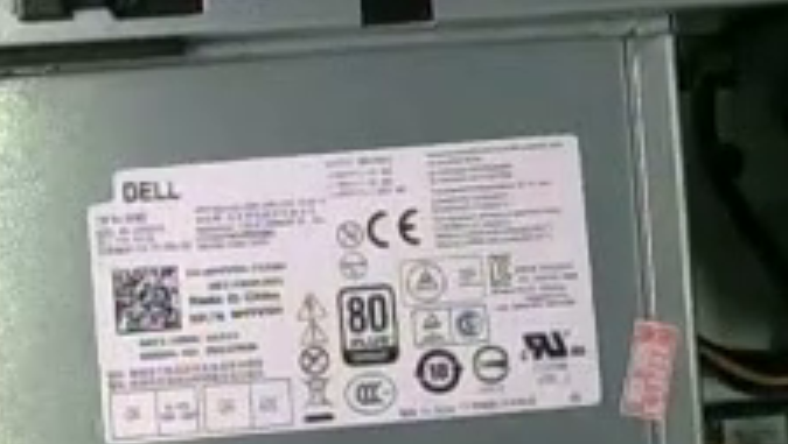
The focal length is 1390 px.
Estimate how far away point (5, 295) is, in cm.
21.4
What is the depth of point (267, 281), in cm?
21.5
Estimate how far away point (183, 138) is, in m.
0.22
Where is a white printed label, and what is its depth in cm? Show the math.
Position in the image: (362, 288)
Edge pixels: (97, 309), (590, 271)
Size in pixels = √((590 - 97)² + (309 - 271)²) = 494 px
Real size ≈ 7.7 cm
Depth = focal length · real size / size in pixels = 1390 · 7.7 / 494 = 21.7 cm
